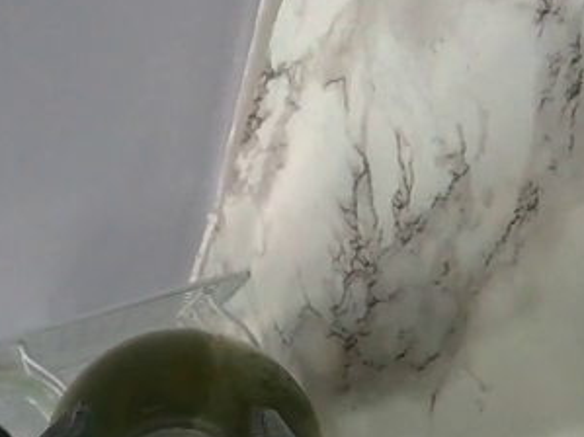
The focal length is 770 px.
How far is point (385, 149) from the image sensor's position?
0.824 ft

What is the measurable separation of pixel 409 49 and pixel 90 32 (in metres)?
0.145

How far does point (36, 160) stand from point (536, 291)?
10.26 inches

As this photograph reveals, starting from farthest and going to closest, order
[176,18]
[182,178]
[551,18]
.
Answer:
1. [182,178]
2. [176,18]
3. [551,18]

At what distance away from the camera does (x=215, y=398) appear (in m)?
0.161

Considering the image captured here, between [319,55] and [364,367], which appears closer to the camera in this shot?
[319,55]

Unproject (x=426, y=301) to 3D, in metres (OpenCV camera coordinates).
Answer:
(0.042, 0.027, 0.246)

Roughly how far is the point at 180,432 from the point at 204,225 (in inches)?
14.26

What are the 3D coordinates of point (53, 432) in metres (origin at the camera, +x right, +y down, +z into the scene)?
(-0.040, 0.035, 0.121)

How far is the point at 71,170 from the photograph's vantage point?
39.0cm

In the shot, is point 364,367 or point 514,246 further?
point 364,367

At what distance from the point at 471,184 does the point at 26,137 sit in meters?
0.225

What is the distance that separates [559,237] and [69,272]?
365 mm

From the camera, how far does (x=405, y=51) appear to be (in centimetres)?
23.0

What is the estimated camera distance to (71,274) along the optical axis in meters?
0.489

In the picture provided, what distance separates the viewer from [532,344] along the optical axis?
0.203m

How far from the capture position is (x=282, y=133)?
1.077 ft

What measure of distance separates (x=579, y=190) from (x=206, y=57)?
215 mm

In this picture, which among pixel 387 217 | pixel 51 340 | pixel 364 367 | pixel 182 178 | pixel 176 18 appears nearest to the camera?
pixel 387 217

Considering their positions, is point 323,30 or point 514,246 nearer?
point 514,246

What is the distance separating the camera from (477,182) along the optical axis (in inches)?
8.31

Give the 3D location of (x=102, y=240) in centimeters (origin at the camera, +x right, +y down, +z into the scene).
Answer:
(-11.7, 1.4, 46.5)

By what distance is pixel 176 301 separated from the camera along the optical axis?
39.9 centimetres
